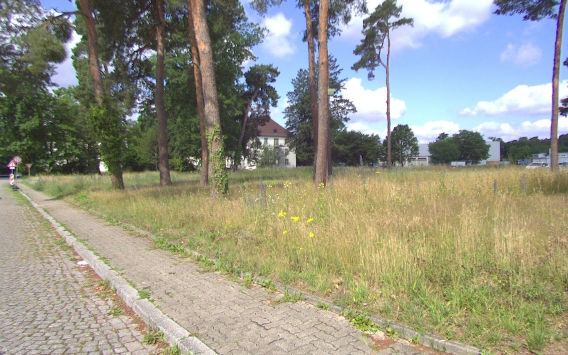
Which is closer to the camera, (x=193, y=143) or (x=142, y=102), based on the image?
(x=142, y=102)

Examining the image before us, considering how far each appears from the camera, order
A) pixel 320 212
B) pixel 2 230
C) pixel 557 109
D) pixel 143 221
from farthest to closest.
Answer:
pixel 557 109 → pixel 2 230 → pixel 143 221 → pixel 320 212

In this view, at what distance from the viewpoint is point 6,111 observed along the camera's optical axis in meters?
55.8

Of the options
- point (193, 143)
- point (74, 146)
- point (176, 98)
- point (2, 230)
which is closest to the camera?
point (2, 230)

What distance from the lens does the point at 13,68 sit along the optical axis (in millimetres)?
19911

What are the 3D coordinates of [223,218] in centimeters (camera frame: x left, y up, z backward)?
(118, -79, -766)

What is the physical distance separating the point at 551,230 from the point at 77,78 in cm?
4639

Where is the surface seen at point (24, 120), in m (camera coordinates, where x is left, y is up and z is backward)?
(38.11, 8.23, -57.73)

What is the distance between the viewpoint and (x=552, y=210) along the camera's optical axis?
581 centimetres

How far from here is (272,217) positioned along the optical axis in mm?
7110

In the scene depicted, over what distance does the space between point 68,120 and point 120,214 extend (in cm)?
5994

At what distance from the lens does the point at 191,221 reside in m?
8.24

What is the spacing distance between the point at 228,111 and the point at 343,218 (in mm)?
55468

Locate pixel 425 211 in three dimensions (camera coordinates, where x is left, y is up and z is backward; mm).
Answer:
(-2380, -561, -6423)

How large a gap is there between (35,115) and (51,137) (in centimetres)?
395

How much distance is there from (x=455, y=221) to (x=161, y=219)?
6.61 meters

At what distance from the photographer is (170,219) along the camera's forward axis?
9.07 meters

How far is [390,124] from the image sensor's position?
4899 cm

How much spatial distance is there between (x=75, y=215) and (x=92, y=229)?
402cm

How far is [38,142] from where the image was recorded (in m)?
60.6

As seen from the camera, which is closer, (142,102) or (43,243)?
(43,243)

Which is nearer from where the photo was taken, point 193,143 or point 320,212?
point 320,212

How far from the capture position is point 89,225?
34.8ft
